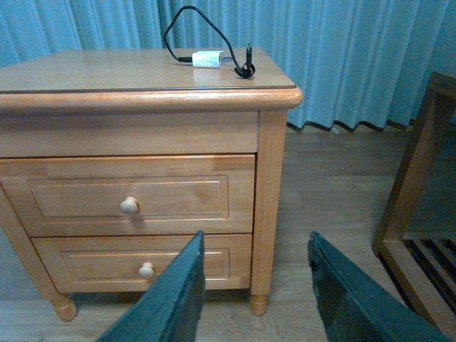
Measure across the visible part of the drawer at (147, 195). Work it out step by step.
Real span ≈ 37.1 cm
Edges: (9, 198), (253, 193)
Apparent span = sqrt((253 - 9)^2 + (198 - 193)^2) = 244 px
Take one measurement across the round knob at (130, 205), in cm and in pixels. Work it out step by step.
Real span ≈ 2.5 cm
Edges: (120, 205), (137, 205)
Apparent span = 137 - 120 = 17 px
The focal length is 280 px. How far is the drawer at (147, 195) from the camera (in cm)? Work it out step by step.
Distance from the camera = focal length * real span / apparent span = 280 * 37.1 / 244 = 42.6 cm
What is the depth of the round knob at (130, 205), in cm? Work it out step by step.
Distance from the camera = focal length * real span / apparent span = 280 * 2.5 / 17 = 41.2 cm
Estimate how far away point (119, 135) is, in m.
0.379
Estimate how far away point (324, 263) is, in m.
0.083
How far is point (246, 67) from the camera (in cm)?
38.7
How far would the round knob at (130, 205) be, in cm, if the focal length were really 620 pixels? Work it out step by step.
Distance from the camera = focal length * real span / apparent span = 620 * 2.5 / 17 = 91.2 cm
